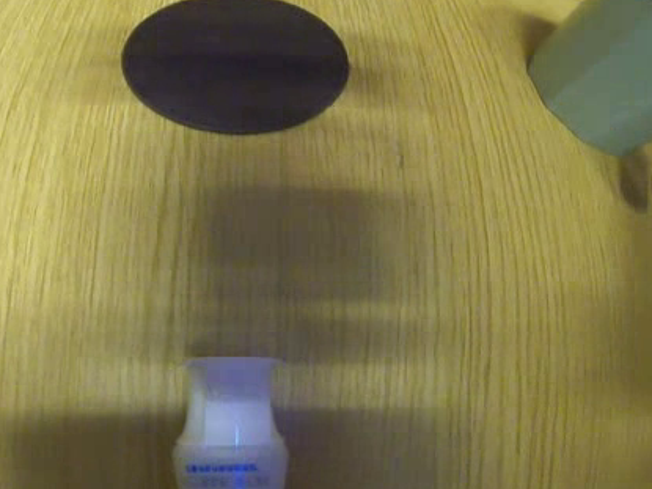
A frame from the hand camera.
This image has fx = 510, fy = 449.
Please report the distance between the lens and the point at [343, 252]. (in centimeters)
The scene depth at the point at [343, 252] is 18.0 cm.

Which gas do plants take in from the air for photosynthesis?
Carbon dioxide

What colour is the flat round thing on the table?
Very dark, nearly black

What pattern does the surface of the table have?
It has a wood grain of fine, streaky lines.

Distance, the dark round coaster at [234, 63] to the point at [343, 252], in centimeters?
A string stretched from the dark round coaster at [234, 63] to the point at [343, 252] would measure 10.4 cm.

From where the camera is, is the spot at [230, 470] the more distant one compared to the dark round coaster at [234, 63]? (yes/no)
No

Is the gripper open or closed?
I can't tell, because no separate fingers or jaws are clearly visible.

